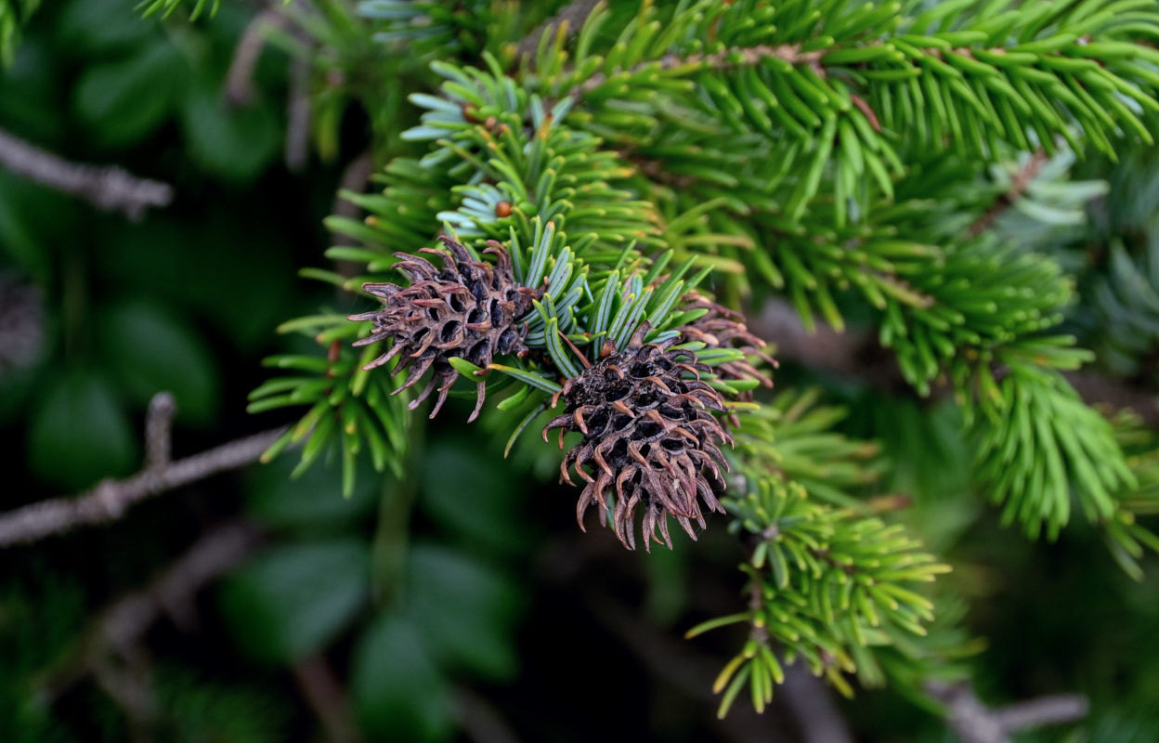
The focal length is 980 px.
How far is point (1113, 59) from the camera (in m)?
0.257
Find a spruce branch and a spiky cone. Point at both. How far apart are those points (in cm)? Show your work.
Spruce branch: pixel (709, 63), depth: about 27.2 cm
Spiky cone: pixel (644, 439), depth: about 21.6 cm
Gap across the image: about 10.3 cm
Depth gap = 27.2 - 21.6 = 5.6 cm
Distance = sqrt(gap across the image^2 + depth gap^2) = sqrt(10.3^2 + 5.6^2) = 11.7 cm
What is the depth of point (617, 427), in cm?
21.8
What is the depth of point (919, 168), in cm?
30.2
